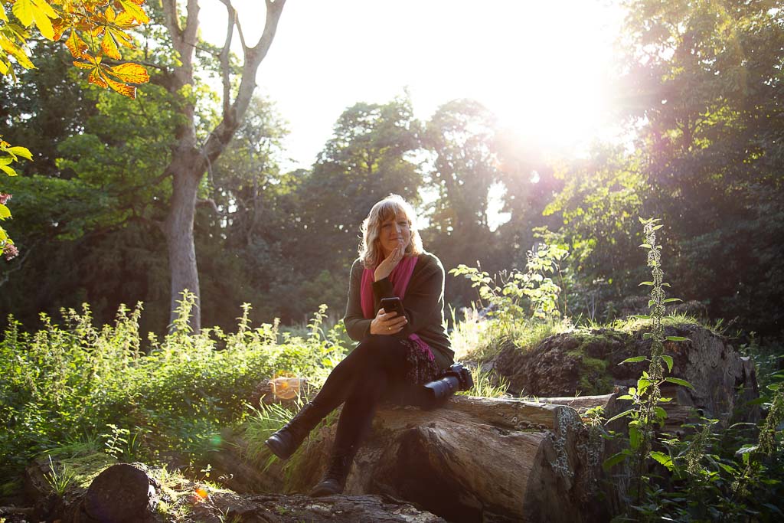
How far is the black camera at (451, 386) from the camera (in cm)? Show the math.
Opposite edges: (423, 395), (471, 373)
Actual size: about 32.8 cm
Apparent size = sqrt((471 - 423)^2 + (395 - 373)^2) = 53 px
Focal length: about 630 px
Depth = focal length * actual size / apparent size = 630 * 32.8 / 53 = 389.9 cm
